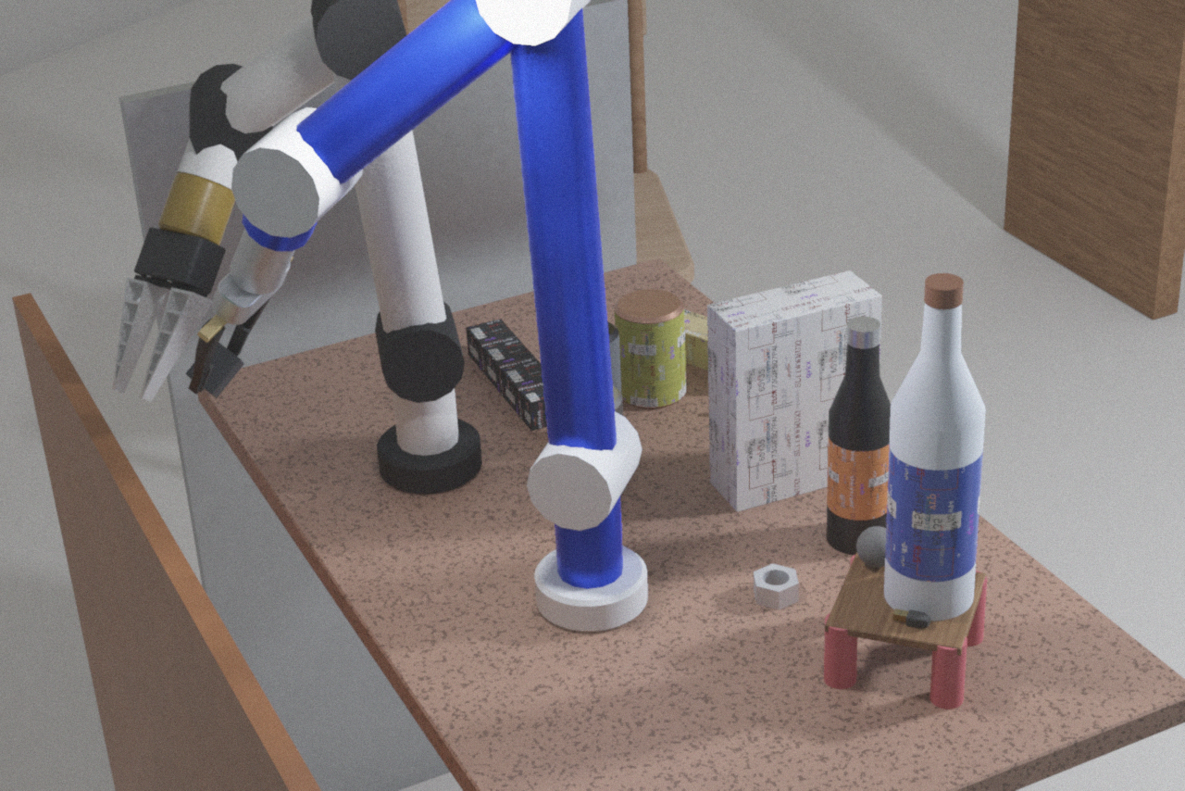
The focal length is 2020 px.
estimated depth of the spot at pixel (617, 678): 1.76 m
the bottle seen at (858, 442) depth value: 1.84 m
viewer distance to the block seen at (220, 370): 1.85 m
